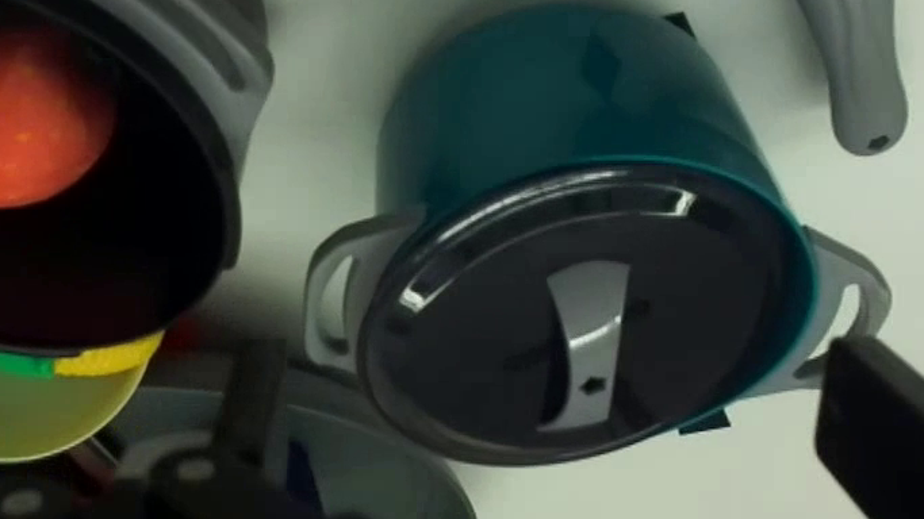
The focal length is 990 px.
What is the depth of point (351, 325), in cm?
25.5
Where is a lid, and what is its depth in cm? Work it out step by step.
Location: (583, 314)
Edges: (364, 377), (799, 246)
Apparent size = √((799 − 364)² + (377 − 246)²) = 454 px
Actual size ≈ 11.0 cm
Distance = focal length × actual size / apparent size = 990 × 11.0 / 454 = 24.0 cm
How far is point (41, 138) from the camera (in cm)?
24.8
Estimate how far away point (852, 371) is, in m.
0.148
